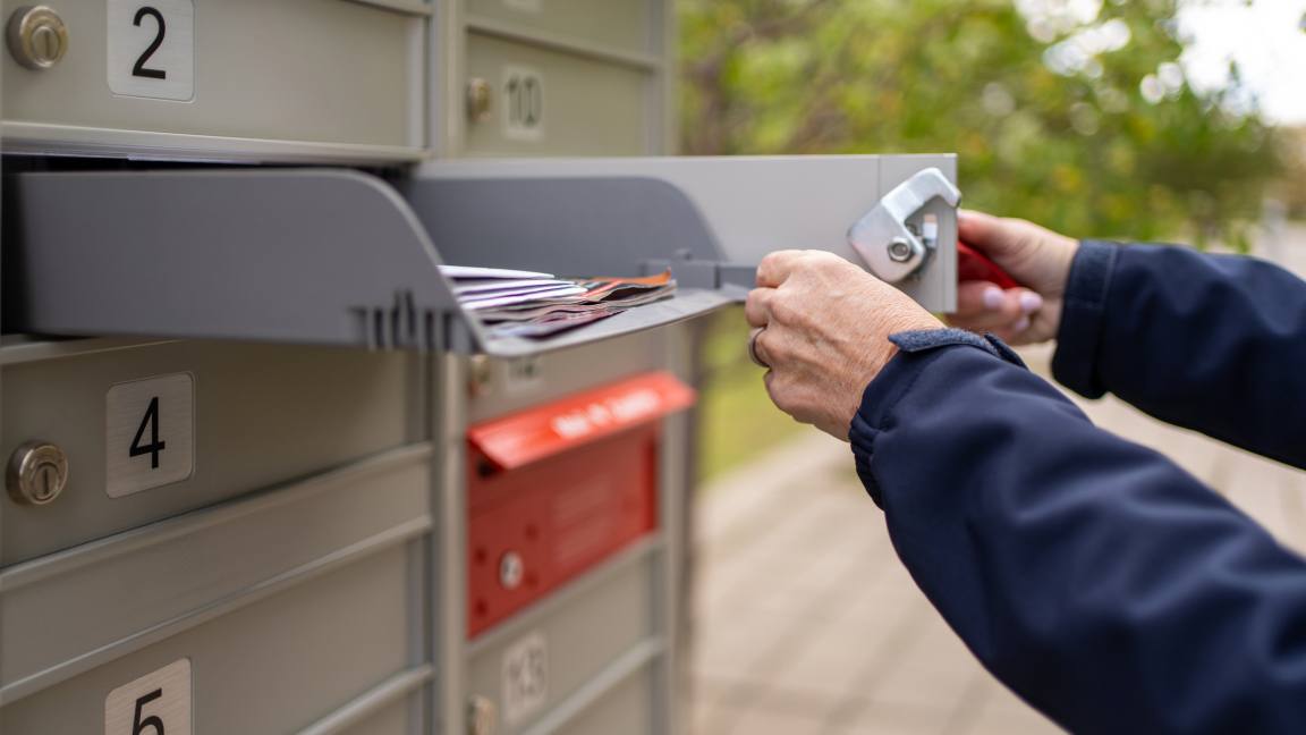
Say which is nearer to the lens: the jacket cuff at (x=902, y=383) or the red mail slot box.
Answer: the jacket cuff
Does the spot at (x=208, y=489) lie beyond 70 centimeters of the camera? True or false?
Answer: true
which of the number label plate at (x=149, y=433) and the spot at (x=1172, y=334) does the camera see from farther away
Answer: the spot at (x=1172, y=334)
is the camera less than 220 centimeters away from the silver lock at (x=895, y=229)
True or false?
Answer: true
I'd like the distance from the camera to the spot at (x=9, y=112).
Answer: roughly 103.3 centimeters
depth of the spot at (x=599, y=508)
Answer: roughly 170.1 centimeters
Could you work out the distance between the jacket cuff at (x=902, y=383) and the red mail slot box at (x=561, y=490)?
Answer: roughly 60.5 centimeters
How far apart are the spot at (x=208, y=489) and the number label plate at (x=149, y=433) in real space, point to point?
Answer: roughly 6.3 centimeters
